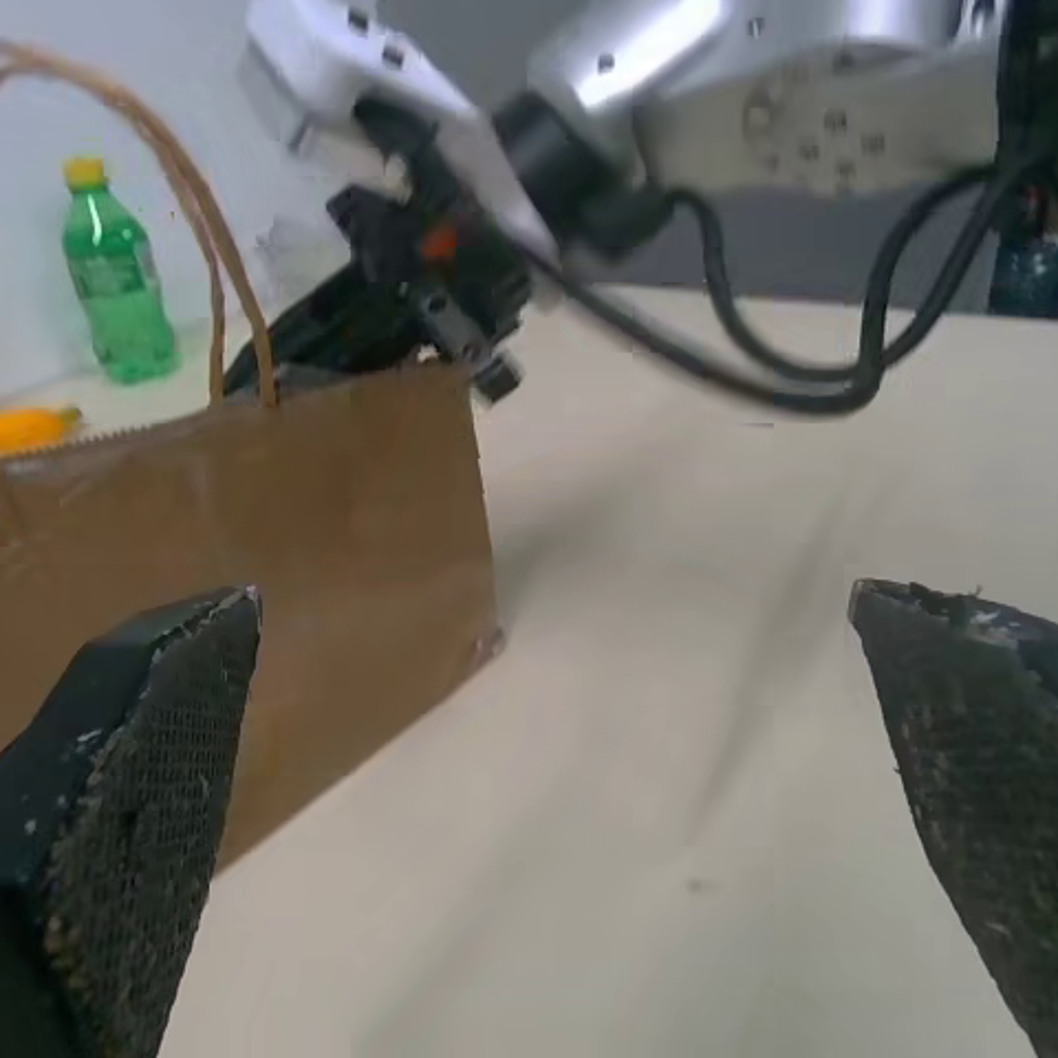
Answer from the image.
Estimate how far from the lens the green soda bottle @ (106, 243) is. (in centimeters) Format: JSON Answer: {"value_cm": 61.7}
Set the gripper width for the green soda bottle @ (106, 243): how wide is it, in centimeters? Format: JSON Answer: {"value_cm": 5.5}
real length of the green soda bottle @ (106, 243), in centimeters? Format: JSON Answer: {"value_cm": 16.0}
